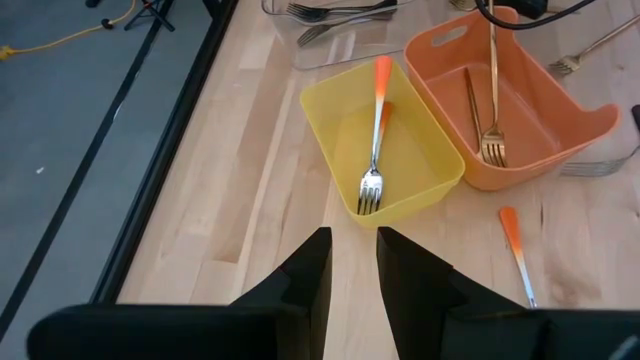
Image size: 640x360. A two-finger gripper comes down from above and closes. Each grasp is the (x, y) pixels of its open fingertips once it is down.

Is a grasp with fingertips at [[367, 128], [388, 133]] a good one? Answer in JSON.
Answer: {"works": true}

